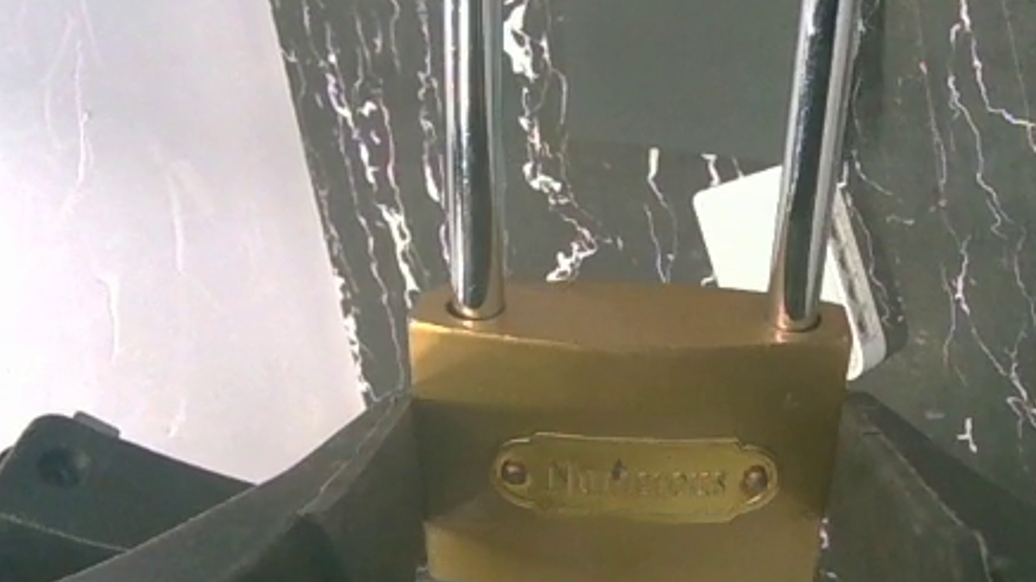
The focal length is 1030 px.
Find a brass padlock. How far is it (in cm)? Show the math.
Location: (626, 405)
Opposite edges: (447, 147), (836, 162)
Size in the image = √((836 − 447)² + (162 − 147)²) = 389 px
Physical size ≈ 4.6 cm
Distance from the camera = focal length × physical size / size in the image = 1030 × 4.6 / 389 = 12.2 cm
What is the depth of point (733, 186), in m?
0.494
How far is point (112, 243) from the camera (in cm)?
74.0
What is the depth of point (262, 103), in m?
0.804
